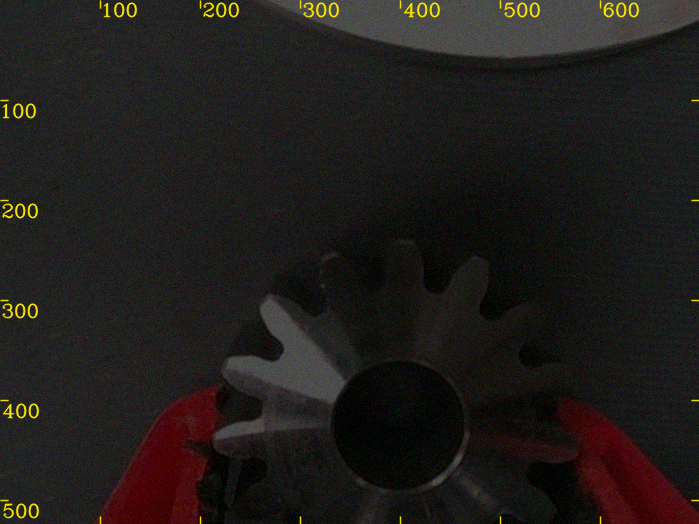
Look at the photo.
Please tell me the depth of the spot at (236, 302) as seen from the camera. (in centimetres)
Depth: 10.5 cm.

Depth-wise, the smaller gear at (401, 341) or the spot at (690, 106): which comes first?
The closer one is the smaller gear at (401, 341).

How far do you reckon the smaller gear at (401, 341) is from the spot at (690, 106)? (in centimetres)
I get 6.4 cm.

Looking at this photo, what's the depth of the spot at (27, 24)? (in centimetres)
10.0 cm or so.

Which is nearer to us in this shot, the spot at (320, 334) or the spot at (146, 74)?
The spot at (320, 334), by the look of it.

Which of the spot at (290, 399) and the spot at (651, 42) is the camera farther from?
The spot at (651, 42), by depth.

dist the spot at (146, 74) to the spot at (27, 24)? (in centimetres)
Around 1.9 cm.

